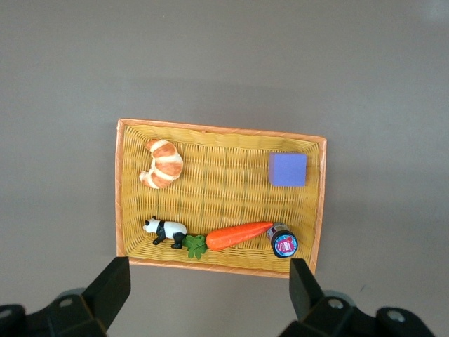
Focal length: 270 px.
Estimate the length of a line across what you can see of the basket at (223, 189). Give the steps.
Physical size ≈ 39.4 cm
Edges: (115, 189), (322, 208)
Size in the image = √((322 − 115)² + (208 − 189)²) = 208 px
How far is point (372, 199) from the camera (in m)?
0.583
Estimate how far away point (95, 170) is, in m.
0.579
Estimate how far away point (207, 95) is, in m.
0.561
